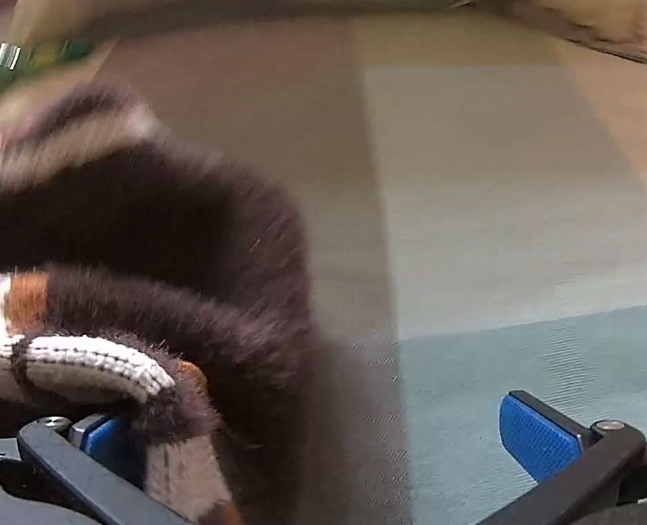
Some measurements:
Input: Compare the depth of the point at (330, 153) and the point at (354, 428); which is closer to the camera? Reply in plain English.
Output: Looking at the point at (330, 153) and the point at (354, 428), the camera sits closer to the point at (354, 428).
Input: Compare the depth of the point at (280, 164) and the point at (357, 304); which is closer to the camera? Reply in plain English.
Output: Looking at the point at (280, 164) and the point at (357, 304), the camera sits closer to the point at (357, 304).
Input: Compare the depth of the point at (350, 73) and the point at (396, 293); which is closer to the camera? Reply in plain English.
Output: Looking at the point at (350, 73) and the point at (396, 293), the camera sits closer to the point at (396, 293).
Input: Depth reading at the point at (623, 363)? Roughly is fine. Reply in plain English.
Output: The range from the camera to the point at (623, 363) is 23 cm.
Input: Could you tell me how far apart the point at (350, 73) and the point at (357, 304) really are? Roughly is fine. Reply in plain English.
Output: The distance of the point at (350, 73) from the point at (357, 304) is about 21 cm.
